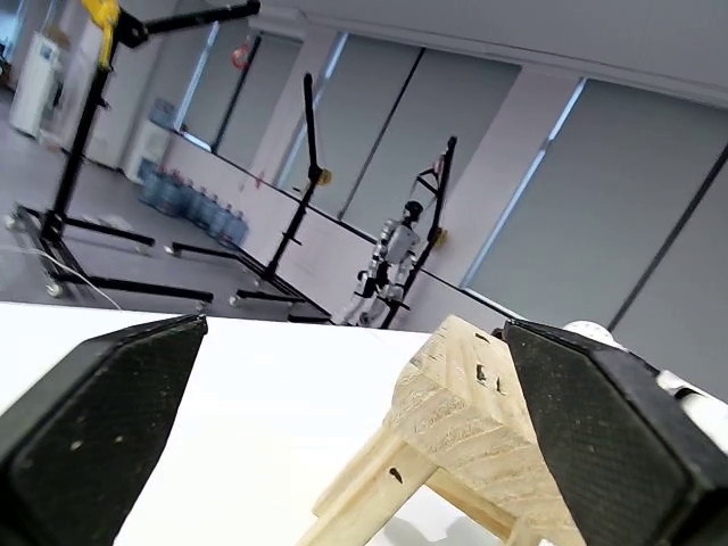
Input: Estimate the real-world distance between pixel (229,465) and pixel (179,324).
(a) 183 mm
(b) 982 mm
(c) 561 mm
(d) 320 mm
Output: d
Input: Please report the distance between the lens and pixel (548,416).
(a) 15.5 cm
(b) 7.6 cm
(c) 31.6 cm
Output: b
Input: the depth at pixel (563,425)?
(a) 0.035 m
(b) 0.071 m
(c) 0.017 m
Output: b
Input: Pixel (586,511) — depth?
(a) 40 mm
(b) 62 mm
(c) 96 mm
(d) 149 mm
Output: b
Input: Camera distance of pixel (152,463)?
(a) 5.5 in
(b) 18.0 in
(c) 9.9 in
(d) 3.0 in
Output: d
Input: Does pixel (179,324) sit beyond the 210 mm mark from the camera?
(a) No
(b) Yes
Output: a
